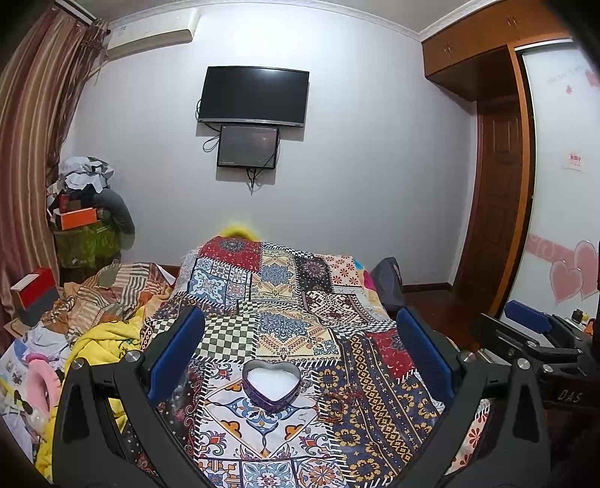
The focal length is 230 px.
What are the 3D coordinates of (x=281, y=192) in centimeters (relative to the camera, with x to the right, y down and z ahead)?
(-13.7, -34.9, 158.4)

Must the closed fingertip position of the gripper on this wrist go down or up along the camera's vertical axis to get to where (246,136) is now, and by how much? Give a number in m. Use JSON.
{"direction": "up", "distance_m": 0.726}

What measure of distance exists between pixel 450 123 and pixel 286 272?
6.697 feet

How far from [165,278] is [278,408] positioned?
0.907 metres

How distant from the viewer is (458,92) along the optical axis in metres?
1.490

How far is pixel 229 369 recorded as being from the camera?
0.355 metres

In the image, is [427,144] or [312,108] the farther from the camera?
[427,144]

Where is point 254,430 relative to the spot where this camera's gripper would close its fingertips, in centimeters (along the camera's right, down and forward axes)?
(-6.6, 23.3, 11.0)

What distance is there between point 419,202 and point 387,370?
1.724m

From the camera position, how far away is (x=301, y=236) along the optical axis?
170.0cm

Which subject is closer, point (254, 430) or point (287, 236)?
point (254, 430)

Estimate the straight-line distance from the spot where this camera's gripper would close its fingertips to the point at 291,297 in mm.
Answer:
671

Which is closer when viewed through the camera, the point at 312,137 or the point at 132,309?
the point at 132,309

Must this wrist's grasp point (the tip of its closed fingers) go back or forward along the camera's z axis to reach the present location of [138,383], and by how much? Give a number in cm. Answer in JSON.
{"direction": "back", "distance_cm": 8.1}

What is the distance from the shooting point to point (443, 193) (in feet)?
5.858

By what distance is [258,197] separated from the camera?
1.570 metres

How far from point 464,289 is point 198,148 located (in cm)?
260.3

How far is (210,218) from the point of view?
1.554 m

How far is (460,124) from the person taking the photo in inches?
64.27

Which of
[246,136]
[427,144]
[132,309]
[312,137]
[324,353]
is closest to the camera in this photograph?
[324,353]

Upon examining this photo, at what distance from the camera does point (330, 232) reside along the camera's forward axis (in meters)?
1.725

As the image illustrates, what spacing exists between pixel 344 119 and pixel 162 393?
5.768ft

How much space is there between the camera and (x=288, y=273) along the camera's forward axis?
2.882ft

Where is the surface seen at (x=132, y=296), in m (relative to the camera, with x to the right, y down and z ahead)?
(-0.745, 0.240, 0.796)

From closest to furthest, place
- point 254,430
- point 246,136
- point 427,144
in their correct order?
1. point 254,430
2. point 246,136
3. point 427,144

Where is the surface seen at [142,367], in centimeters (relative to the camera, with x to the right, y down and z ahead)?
(-5.7, 4.5, 5.9)

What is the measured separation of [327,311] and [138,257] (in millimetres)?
1609
